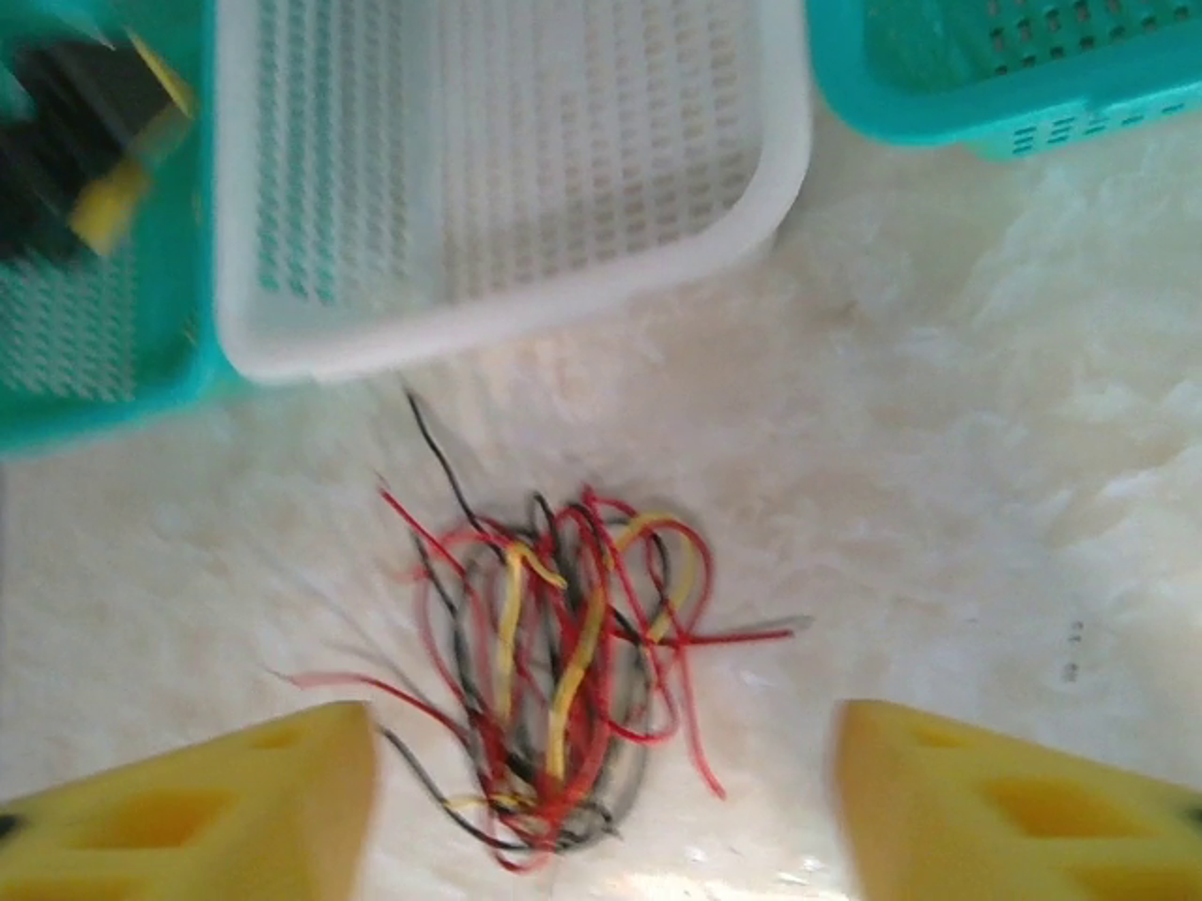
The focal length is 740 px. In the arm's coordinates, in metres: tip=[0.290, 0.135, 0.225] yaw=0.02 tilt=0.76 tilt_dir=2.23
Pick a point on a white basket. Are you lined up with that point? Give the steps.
White basket: at (453, 173)
Spot straight below the gripper: (885, 618)
Error right in the image ≈ -0.206 m
Error up in the image ≈ 0.230 m
Image right, in the arm's axes = (cos(yaw), sin(yaw)) = (cos(0.02), sin(0.02)) = (1.000, 0.020)
Image up, in the arm's axes = (-sin(yaw), cos(yaw)) = (-0.020, 1.000)
Move = error right × image right + error up × image up = -0.206 × (1.000, 0.020) + 0.230 × (-0.020, 1.000) = (-0.211, 0.226) m
Target = tip + move = (0.290, 0.135) + (-0.211, 0.226) = (0.079, 0.361) m
Length of the move = √((-0.211)² + 0.226²) = 0.309 m
Lined up (within 0.02 m)? 0.309 ≥ 0.02, so no
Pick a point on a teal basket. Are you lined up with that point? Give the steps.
Teal basket: at (1024, 85)
Spot straight below the gripper: (885, 618)
Error right in the image ≈ 0.057 m
Error up in the image ≈ 0.137 m
Image right, in the arm's axes = (cos(yaw), sin(yaw)) = (cos(0.02), sin(0.02)) = (1.000, 0.020)
Image up, in the arm's axes = (-sin(yaw), cos(yaw)) = (-0.020, 1.000)
Move = error right × image right + error up × image up = 0.057 × (1.000, 0.020) + 0.137 × (-0.020, 1.000) = (0.054, 0.138) m
Target = tip + move = (0.290, 0.135) + (0.054, 0.138) = (0.344, 0.273) m
Length of the move = √(0.054² + 0.138²) = 0.148 m
Lined up (within 0.02 m)? 0.148 ≥ 0.02, so no
